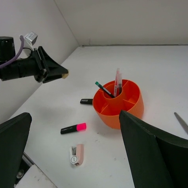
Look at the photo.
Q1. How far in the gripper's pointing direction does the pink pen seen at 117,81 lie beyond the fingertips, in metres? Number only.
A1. 0.236

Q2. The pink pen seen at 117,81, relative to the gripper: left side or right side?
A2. right

